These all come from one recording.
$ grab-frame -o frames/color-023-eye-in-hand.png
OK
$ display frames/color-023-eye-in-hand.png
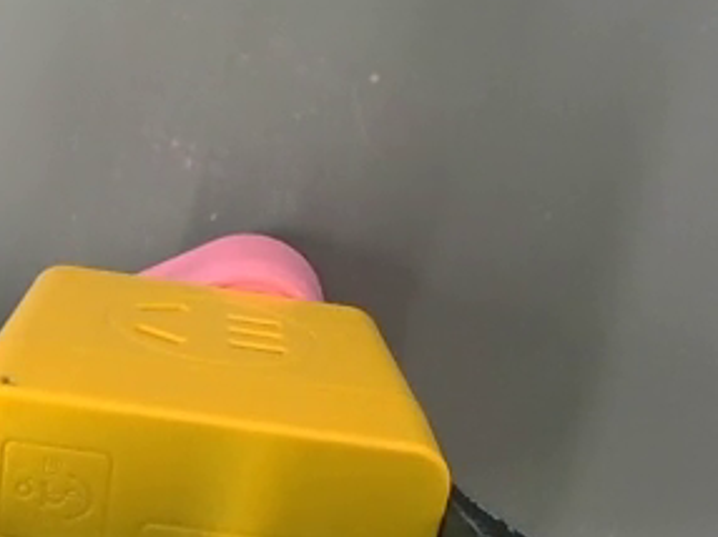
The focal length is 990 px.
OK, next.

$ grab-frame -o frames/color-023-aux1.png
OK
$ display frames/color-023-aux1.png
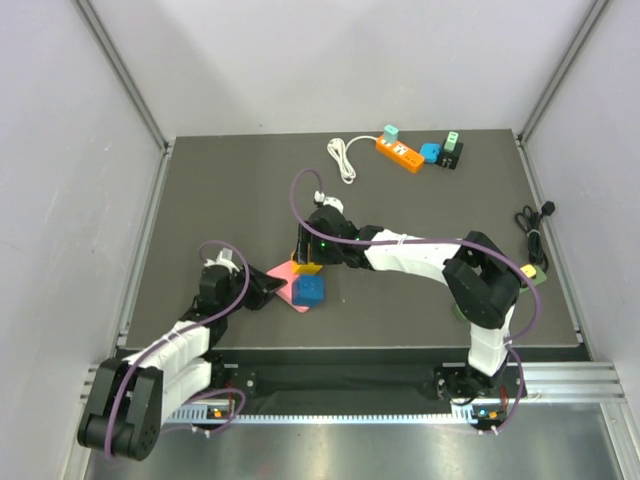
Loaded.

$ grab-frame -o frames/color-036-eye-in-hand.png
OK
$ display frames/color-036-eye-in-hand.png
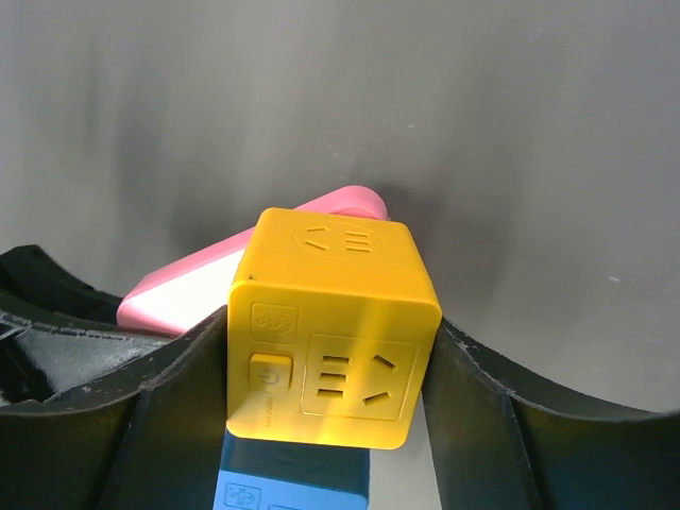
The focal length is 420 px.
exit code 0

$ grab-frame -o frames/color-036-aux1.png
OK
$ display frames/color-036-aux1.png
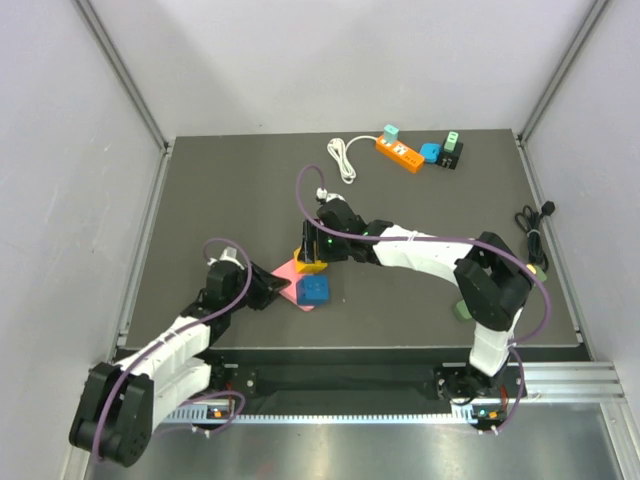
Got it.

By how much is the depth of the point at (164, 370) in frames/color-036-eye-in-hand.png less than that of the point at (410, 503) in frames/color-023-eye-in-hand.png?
2.6 centimetres
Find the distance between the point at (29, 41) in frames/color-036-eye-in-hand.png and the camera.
30.8 centimetres
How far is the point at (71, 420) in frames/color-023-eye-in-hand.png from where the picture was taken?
10.6 centimetres
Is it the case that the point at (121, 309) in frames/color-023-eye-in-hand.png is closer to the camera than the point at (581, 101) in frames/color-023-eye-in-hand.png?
Yes
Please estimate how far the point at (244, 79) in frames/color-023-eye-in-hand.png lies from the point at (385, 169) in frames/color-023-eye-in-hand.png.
3.4 centimetres
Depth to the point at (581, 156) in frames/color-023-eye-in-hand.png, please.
18.1 centimetres
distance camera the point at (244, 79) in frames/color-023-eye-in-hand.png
19.8 centimetres
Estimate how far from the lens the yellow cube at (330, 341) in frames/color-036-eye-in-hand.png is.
11.5 centimetres
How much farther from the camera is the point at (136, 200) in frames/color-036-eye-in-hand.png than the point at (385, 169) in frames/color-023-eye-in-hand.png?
9.8 centimetres
